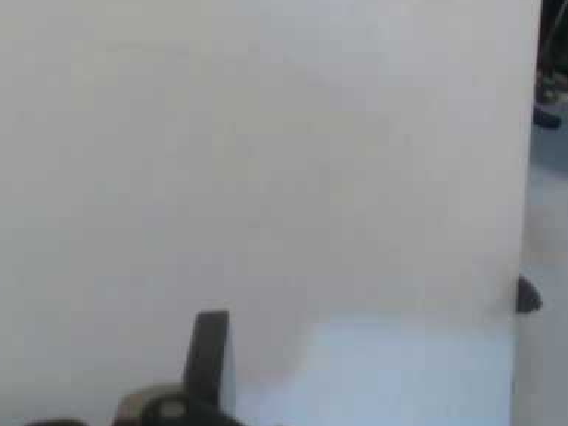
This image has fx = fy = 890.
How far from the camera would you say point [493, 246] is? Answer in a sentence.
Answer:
Point [493, 246] has a depth from the camera of 0.409 metres.
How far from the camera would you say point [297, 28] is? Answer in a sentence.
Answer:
Point [297, 28] has a depth from the camera of 0.386 metres.
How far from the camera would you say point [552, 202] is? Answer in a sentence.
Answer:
Point [552, 202] has a depth from the camera of 0.844 metres.
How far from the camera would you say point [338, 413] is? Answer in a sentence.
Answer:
Point [338, 413] has a depth from the camera of 0.401 metres.
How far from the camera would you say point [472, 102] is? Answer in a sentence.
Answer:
Point [472, 102] has a depth from the camera of 0.403 metres.
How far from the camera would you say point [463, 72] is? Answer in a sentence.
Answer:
Point [463, 72] has a depth from the camera of 0.402 metres.
